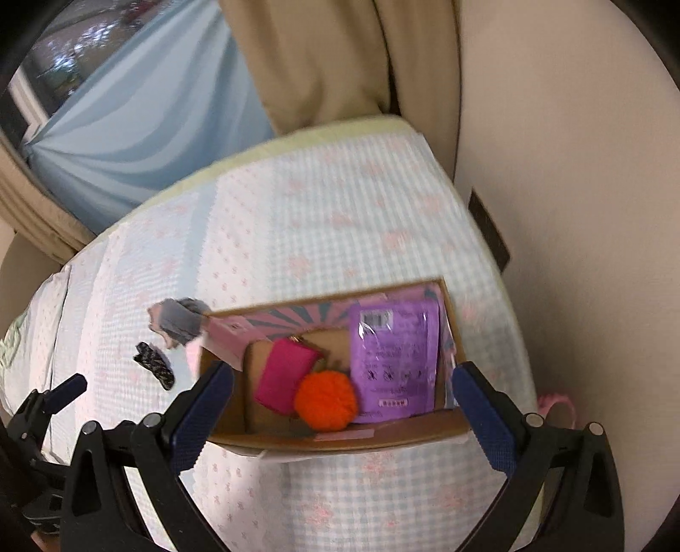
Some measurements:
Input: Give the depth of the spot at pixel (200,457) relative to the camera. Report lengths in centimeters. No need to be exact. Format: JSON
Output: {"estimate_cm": 33}
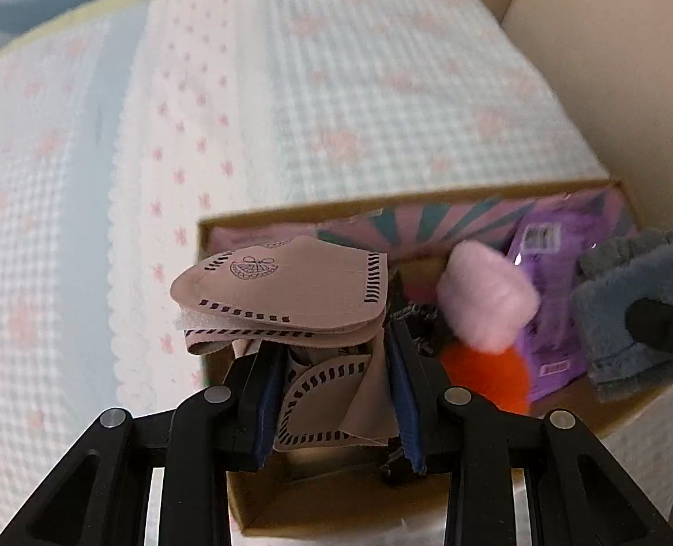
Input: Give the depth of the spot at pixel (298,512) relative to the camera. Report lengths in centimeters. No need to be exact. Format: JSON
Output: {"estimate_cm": 16}
